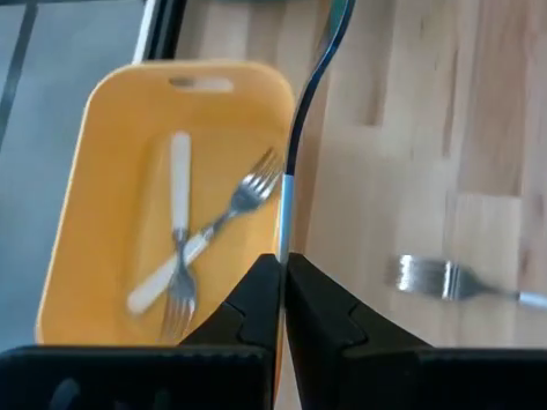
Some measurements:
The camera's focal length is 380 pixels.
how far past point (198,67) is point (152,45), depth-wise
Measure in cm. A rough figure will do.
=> 8 cm.
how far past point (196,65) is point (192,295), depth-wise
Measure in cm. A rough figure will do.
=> 4 cm.
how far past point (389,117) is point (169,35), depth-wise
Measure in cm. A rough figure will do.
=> 5 cm.
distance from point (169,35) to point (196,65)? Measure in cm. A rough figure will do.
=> 11 cm.
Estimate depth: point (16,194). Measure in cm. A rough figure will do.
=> 140 cm.
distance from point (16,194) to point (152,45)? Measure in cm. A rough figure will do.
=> 140 cm.
